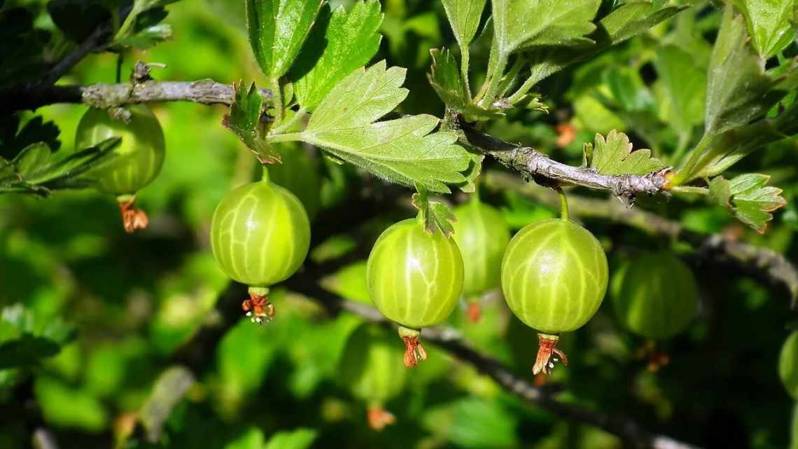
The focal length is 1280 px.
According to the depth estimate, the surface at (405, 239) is 203 mm from the camera.
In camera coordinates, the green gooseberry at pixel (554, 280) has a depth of 197 mm.
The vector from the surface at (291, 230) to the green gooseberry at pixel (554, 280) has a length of 43 mm.
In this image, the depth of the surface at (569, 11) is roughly 187 mm.
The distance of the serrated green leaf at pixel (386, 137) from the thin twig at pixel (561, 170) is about 28 mm.
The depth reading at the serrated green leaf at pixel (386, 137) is 197 mm.
